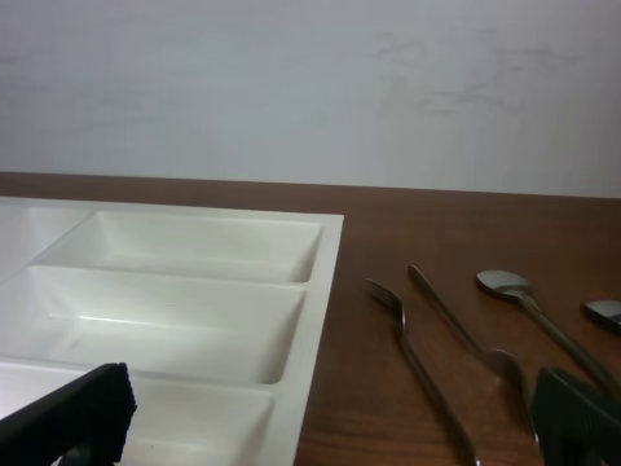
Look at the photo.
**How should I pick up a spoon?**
Grip it by the handle.

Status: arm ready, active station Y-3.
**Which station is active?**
Station Y-3

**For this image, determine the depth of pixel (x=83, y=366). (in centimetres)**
around 26.0 centimetres

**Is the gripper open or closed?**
The gripper is open.

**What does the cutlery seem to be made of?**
The cutlery seems to be made of shiny metal.

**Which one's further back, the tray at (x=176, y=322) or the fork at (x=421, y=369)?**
the tray

